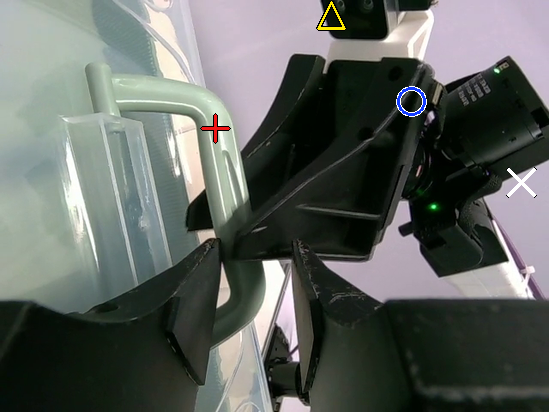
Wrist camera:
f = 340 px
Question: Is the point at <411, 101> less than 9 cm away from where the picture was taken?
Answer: No

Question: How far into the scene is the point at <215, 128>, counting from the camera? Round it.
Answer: 14 cm

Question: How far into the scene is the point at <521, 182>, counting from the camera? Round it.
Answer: 53 cm

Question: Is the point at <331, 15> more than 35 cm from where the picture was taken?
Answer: No

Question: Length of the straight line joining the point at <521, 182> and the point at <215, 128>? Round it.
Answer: 58 cm

